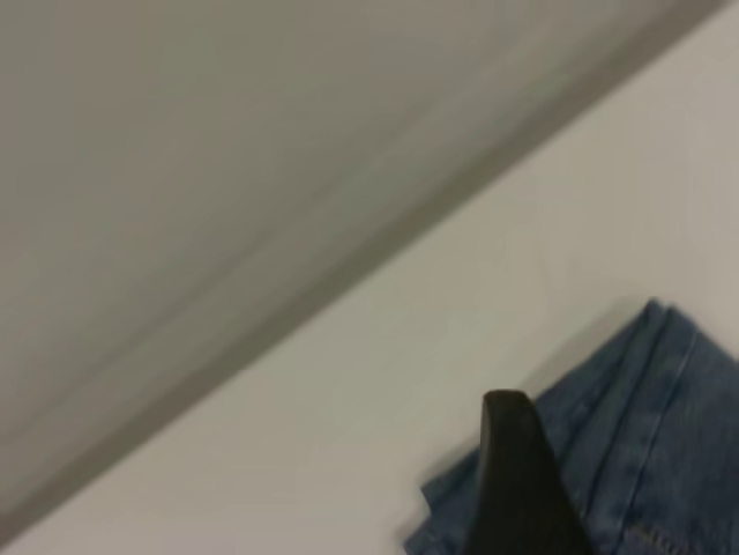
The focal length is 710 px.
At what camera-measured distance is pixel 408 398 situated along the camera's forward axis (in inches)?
21.51

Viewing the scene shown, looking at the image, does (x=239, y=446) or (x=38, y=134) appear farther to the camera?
(x=239, y=446)

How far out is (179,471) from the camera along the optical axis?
21.96 inches

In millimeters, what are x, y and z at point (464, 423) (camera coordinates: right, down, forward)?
(66, 104, 534)

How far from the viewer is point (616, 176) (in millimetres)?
577

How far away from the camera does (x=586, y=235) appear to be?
0.56 m

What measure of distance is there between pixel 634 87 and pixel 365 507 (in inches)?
16.05

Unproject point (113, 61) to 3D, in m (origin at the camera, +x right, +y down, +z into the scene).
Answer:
(-0.134, -0.114, 0.363)

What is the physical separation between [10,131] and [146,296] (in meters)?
0.20

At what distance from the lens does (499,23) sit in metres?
0.54

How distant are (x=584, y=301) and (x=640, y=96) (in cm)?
18.7

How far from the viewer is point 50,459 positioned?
600mm

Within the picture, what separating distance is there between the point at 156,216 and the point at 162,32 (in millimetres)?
139

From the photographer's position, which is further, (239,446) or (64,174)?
(239,446)

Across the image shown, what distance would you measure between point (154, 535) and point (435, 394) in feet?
0.79

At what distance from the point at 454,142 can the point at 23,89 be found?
0.36m

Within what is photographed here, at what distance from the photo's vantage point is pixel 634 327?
50.7cm

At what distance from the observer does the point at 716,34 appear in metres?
0.60

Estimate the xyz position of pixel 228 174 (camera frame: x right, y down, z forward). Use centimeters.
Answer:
(-10.2, -7.6, 48.3)

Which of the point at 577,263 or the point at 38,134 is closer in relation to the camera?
the point at 38,134

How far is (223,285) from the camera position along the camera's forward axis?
1.901 feet
